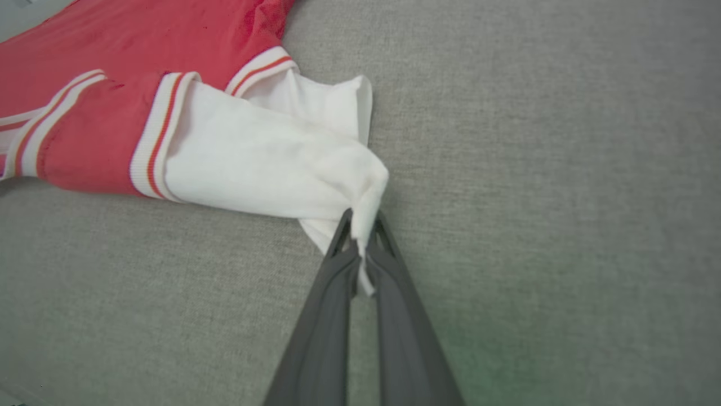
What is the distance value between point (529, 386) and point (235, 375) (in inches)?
4.12

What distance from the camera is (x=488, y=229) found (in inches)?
4.12

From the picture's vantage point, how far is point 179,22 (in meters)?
0.189

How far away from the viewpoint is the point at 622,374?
0.271ft

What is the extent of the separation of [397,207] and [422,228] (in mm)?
13

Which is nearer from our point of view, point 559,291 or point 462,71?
point 559,291

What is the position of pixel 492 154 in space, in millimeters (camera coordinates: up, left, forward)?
(19, -56, 115)

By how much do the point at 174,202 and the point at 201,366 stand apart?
0.076m

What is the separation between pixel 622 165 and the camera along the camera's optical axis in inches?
4.12

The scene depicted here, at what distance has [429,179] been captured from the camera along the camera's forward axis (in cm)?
11.6

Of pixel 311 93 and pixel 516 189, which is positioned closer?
pixel 516 189

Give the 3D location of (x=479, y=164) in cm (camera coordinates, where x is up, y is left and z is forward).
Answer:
(1.5, -5.0, 11.4)

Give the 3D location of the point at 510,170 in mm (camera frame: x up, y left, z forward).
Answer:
(12, -62, 111)

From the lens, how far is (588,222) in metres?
0.099

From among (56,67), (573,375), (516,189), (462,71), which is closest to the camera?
(573,375)

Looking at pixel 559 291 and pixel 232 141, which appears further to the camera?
pixel 232 141

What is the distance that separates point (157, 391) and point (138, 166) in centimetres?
9.5

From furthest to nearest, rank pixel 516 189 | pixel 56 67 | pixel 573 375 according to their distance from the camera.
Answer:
pixel 56 67
pixel 516 189
pixel 573 375

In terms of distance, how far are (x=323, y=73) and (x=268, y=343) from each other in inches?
5.18

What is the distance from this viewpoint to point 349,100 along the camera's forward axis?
0.412 feet

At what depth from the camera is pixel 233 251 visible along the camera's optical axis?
12.0cm

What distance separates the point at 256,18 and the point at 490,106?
0.472 feet

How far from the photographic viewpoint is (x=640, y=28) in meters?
0.132
